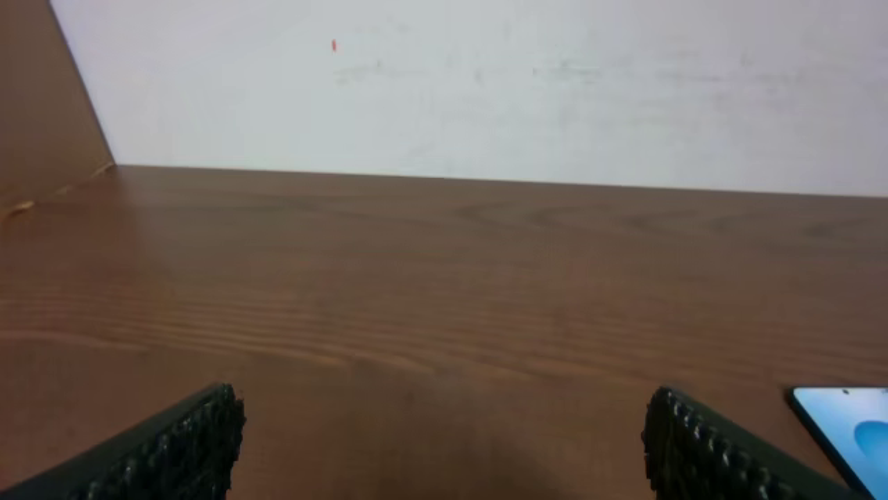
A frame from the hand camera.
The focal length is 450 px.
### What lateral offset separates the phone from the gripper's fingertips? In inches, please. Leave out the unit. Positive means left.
-9.9

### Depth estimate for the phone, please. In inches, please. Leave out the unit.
11.1

